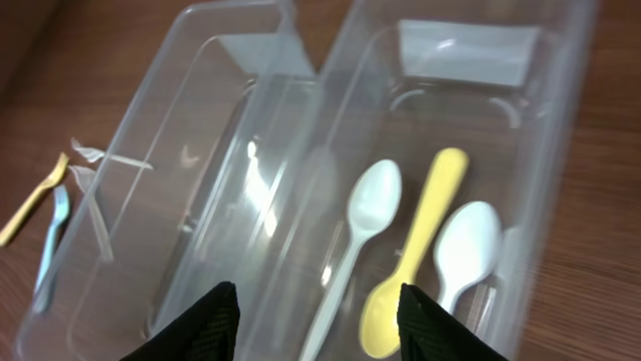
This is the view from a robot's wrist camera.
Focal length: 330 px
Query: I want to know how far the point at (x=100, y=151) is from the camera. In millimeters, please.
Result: The camera is 446 mm from the point at (x=100, y=151).
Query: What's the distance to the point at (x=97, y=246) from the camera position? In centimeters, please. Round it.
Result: 27 cm from the camera.
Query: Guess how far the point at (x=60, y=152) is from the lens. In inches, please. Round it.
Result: 19 in or so.
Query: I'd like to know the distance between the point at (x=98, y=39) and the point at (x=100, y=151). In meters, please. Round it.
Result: Approximately 0.26 m.
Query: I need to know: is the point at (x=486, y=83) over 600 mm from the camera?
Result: No
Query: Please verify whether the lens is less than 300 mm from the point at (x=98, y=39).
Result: No
